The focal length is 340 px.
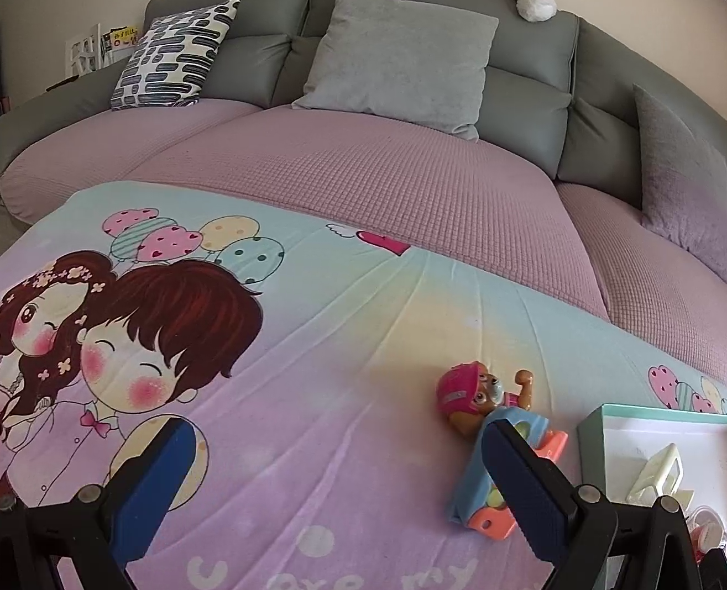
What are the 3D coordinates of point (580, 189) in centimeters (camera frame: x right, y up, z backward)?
(53.8, 27.1, -68.7)

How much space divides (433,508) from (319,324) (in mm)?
144

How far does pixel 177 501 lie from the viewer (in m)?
0.138

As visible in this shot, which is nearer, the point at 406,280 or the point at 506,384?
the point at 506,384

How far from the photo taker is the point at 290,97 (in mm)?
830

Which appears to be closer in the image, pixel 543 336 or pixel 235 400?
pixel 235 400

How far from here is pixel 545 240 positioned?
0.401 m

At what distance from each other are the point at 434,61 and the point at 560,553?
0.793 meters

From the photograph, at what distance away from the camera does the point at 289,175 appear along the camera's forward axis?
0.422 m

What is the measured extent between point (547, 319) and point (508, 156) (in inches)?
20.61

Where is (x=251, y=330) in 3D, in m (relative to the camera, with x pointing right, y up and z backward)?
(-0.077, -0.024, -0.224)

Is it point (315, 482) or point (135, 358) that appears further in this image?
point (135, 358)

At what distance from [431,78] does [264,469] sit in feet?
2.426

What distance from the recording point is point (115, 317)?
209mm

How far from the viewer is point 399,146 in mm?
530

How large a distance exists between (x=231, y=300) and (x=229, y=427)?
102 millimetres

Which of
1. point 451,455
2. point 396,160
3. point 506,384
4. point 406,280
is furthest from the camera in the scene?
point 396,160

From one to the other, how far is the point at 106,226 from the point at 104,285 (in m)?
0.106

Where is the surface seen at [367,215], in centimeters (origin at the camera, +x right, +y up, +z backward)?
(0.5, 9.0, -37.8)

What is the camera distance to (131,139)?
56.1 cm

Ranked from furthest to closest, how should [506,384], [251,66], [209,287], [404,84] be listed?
[251,66]
[404,84]
[209,287]
[506,384]

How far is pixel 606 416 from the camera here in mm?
188

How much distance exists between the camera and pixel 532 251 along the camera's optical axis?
0.373m
